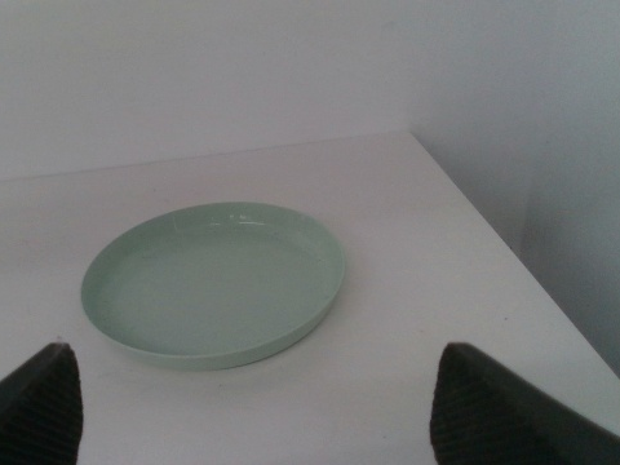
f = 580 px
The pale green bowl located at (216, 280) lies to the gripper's left.
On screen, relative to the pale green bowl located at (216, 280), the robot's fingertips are lower.
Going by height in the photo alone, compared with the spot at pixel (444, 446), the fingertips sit higher.
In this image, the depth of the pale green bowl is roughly 43.1 cm.
